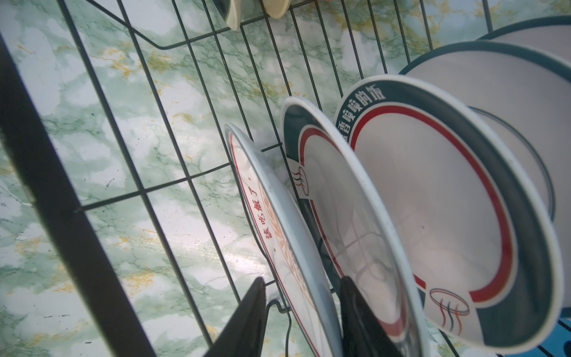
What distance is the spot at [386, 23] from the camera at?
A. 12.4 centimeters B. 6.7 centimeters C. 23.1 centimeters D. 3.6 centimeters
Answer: C
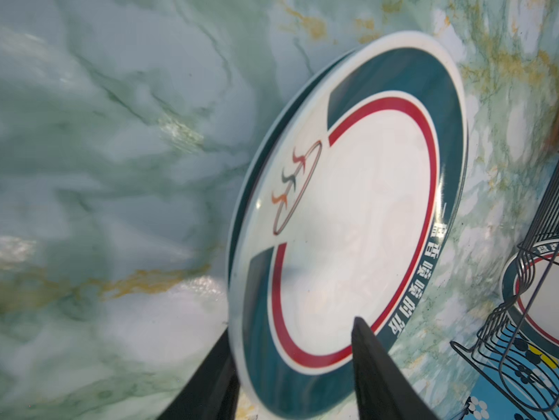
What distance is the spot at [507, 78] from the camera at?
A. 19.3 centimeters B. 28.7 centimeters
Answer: A
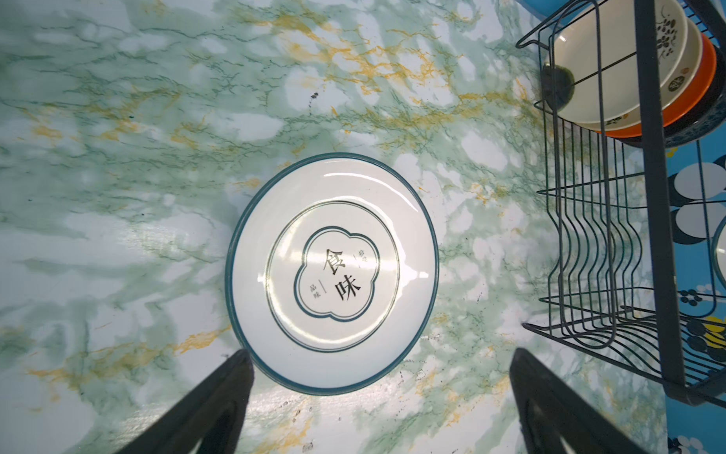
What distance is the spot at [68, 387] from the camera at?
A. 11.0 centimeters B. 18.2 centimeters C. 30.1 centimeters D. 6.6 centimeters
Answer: B
